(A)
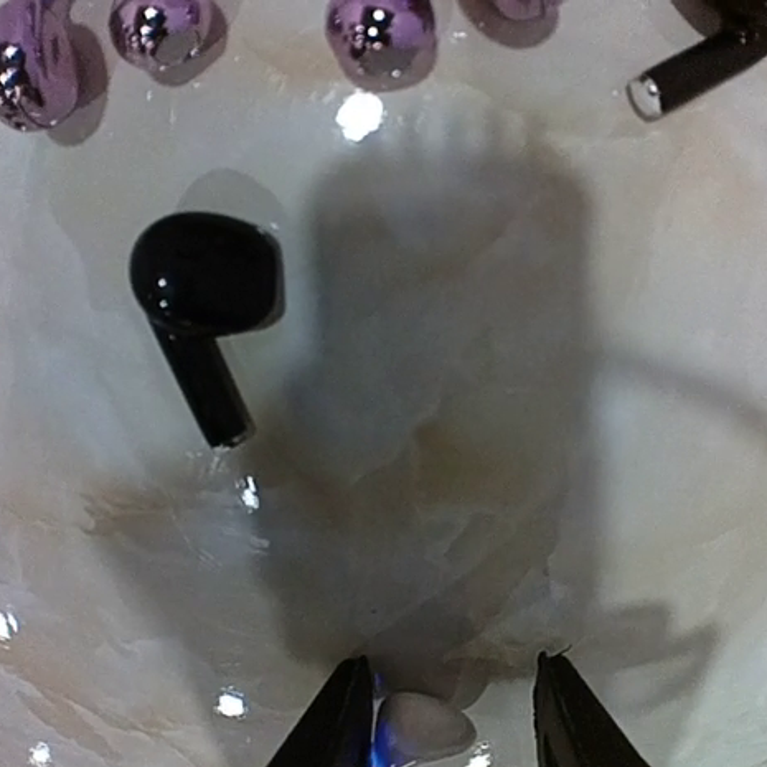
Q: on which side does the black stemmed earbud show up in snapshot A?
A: left
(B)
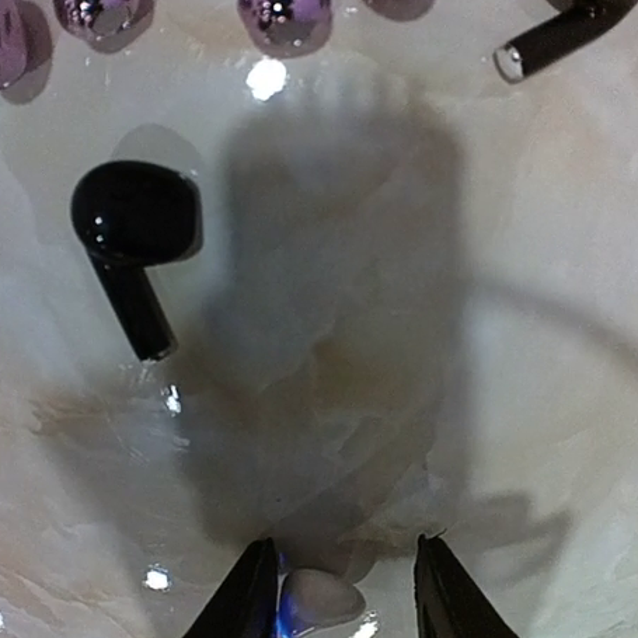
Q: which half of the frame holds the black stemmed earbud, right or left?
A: left
